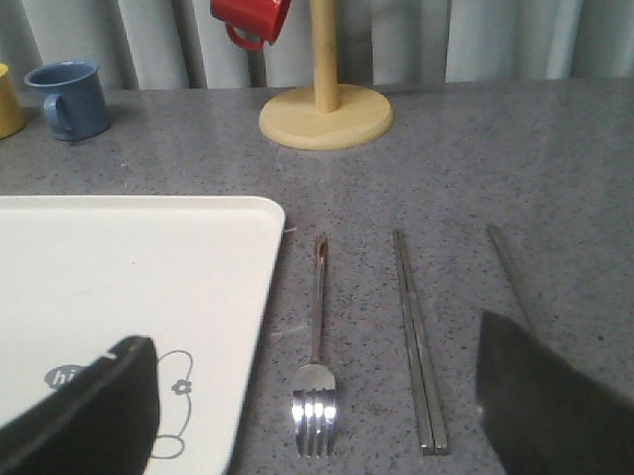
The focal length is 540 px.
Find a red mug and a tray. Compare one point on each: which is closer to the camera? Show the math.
Red mug: at (251, 1), depth ≈ 50.9 cm
Tray: at (69, 274), depth ≈ 40.5 cm
Depths: 40.5 < 50.9
Closer: tray
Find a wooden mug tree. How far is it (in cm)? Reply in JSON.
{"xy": [325, 116], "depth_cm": 57.9}
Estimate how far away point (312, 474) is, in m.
0.27
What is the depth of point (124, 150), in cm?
57.0
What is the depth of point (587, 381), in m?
0.09
